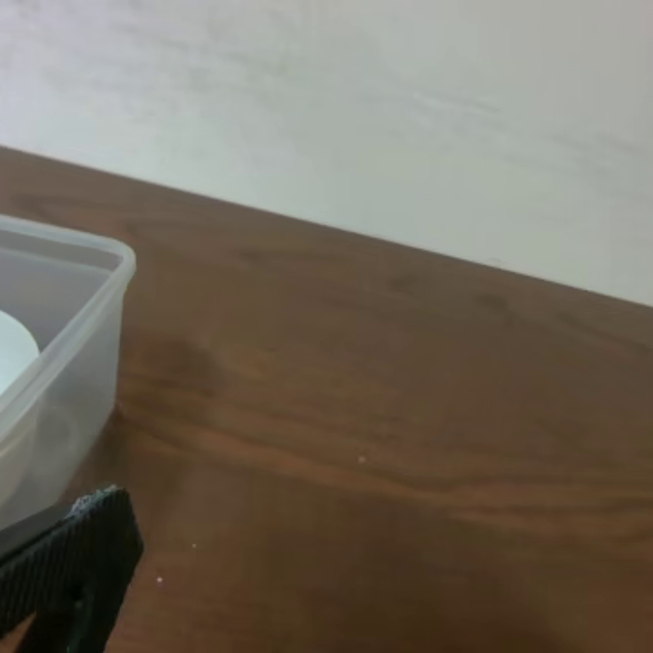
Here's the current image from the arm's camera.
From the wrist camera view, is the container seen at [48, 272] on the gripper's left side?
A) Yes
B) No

A

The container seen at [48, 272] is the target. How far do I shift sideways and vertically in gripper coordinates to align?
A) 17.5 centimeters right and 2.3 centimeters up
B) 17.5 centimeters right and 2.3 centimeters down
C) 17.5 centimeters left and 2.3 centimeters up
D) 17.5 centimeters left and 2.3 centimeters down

D

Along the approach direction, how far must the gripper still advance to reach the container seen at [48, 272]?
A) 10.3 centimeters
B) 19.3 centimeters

B

